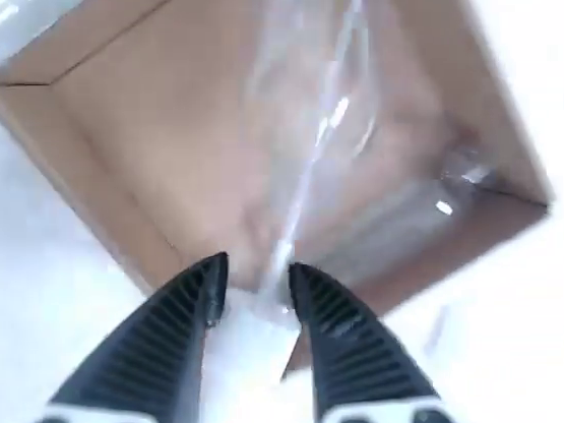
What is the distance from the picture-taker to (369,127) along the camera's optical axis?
20.5cm

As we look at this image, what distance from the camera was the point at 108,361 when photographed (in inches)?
3.56

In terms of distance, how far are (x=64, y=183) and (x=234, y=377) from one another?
12.9cm

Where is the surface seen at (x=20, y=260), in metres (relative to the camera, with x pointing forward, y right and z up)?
(0.210, -0.120, -0.023)

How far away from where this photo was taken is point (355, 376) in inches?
3.53

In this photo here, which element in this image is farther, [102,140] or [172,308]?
[102,140]

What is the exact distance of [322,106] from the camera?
0.202 meters

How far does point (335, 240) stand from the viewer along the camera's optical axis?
0.711 feet

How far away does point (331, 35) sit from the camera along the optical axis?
0.195 m

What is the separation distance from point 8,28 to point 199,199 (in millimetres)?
102

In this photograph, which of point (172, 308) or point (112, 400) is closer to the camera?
point (112, 400)

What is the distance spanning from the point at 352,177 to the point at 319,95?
40 mm

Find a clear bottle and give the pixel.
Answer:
[423, 206]

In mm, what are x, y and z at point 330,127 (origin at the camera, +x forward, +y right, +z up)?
(204, 22, 37)

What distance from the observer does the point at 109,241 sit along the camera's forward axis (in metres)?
0.166

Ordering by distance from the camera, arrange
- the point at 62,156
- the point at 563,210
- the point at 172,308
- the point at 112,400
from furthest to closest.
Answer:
the point at 563,210 > the point at 62,156 > the point at 172,308 > the point at 112,400

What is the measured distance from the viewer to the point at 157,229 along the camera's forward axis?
20.9 cm

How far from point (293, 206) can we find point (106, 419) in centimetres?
14.7
